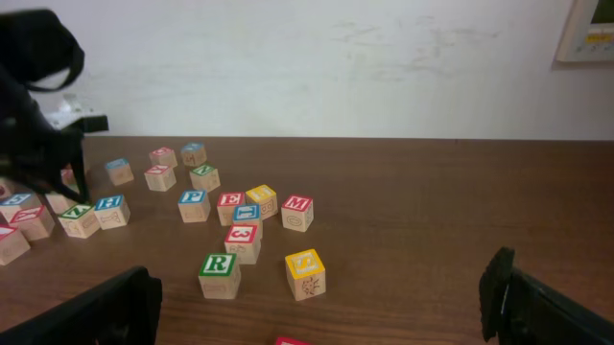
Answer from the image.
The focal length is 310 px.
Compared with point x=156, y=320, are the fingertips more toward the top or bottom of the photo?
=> Top.
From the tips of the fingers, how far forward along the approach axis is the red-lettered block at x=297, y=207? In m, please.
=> 0.25 m.
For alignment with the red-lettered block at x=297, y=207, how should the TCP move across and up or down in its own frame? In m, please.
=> Left 0.01 m, down 0.12 m.
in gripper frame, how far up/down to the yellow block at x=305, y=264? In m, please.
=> Down 0.13 m.
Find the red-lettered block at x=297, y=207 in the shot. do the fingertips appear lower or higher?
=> Lower.
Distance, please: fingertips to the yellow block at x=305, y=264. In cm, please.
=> 20 cm.
